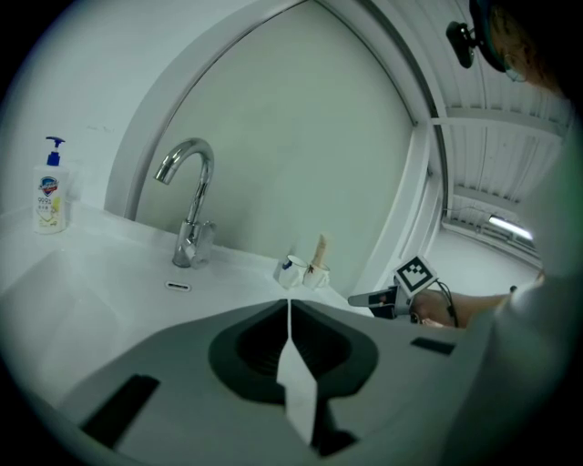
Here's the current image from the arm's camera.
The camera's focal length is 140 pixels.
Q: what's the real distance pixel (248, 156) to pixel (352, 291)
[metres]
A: About 1.338 metres
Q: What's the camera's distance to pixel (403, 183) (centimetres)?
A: About 105.0 centimetres
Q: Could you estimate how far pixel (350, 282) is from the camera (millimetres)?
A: About 1098 millimetres
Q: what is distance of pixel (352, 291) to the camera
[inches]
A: About 46.5 inches
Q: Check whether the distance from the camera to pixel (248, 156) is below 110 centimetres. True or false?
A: True
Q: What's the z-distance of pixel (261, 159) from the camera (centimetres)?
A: About 47.3 centimetres
